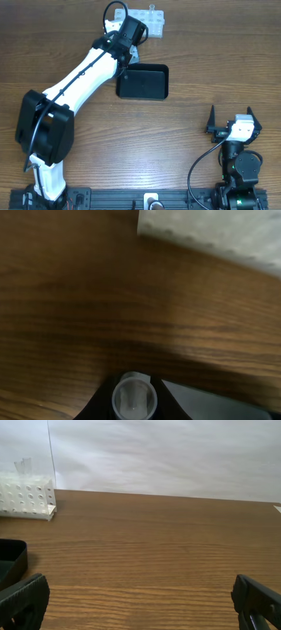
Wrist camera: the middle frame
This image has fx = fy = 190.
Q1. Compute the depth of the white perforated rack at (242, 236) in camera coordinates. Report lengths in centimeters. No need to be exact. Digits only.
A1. 18

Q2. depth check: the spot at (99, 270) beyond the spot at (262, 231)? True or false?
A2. true

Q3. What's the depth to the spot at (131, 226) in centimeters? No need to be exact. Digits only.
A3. 21

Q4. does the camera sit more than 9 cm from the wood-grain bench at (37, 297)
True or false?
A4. true

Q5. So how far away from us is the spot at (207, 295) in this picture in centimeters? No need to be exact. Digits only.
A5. 21

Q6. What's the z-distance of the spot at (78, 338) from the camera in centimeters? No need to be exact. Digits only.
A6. 19

